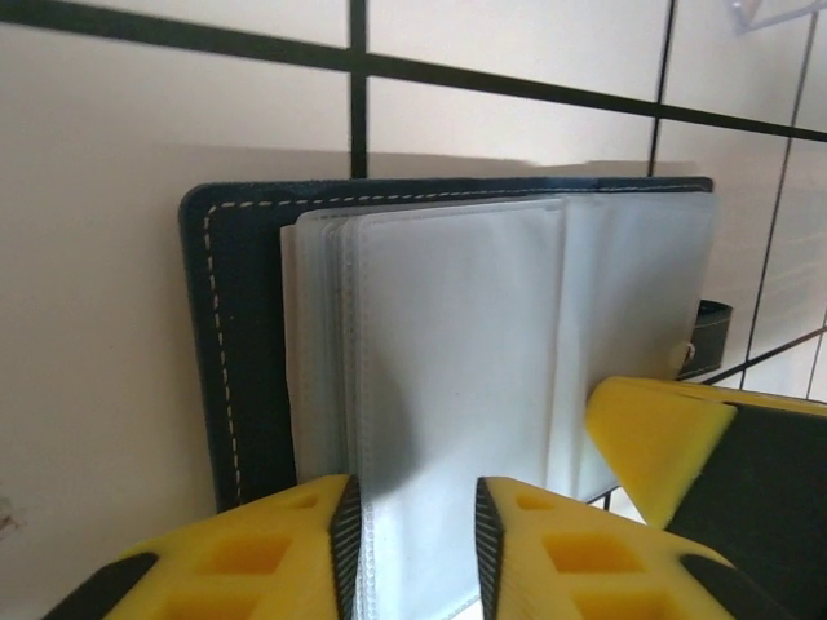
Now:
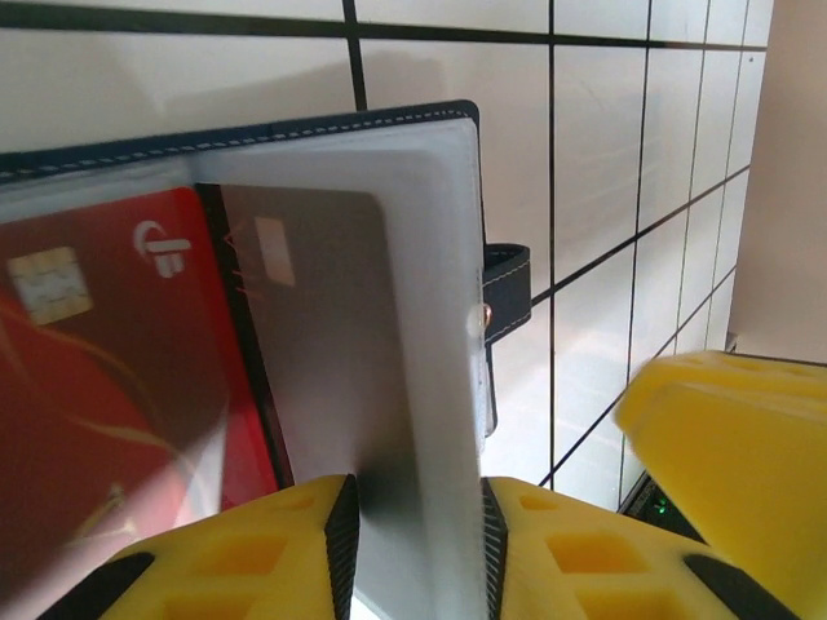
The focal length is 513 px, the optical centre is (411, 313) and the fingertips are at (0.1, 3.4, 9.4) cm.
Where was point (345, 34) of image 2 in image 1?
[653, 113]
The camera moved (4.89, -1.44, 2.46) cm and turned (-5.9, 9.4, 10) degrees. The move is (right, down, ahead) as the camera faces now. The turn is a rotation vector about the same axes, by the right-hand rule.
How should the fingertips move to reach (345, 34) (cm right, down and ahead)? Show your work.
Same point in image 1: (653, 113)
Lens distortion: small
With the camera's turn undone = (653, 113) rotated by (5.9, -9.4, -10) degrees = (525, 31)
Parallax in x = 525 - 345 = 180 px
Pixels from centre = 525 - 411 = 114 px
Depth = (focal length * move right - pixels from centre * move ahead) / parallax = (513 * 4.89 - 114 * 2.46) / 180 = (2508.57 - 280.44) / 180 = 2228.13 / 180 = 12.4 cm
Right of the camera = (x - centre x) * depth / focal length = (345 - 411) * 12.4 / 513 = -1.6 cm
Down from the camera = (y - centre y) * depth / focal length = (34 - 313) * 12.4 / 513 = -6.7 cm
From the fingertips = (right, down, depth) - fingertips = (-1.6, -6.7, 12.4) - (0.1, 3.4, 9.4) = (-1.7, -10.1, 3.0) cm
Between the fingers? no
